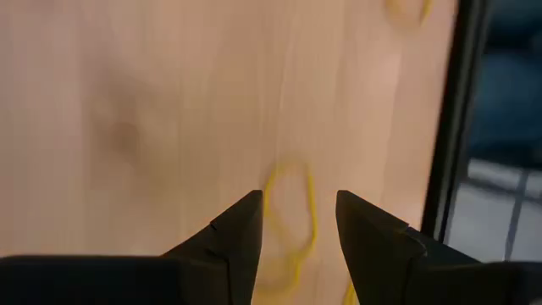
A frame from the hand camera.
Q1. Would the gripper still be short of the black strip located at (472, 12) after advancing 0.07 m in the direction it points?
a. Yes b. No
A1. a

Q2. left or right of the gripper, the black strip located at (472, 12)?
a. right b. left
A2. a

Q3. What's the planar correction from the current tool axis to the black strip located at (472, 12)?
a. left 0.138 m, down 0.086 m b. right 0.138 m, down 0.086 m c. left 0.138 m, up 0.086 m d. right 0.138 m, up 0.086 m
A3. d

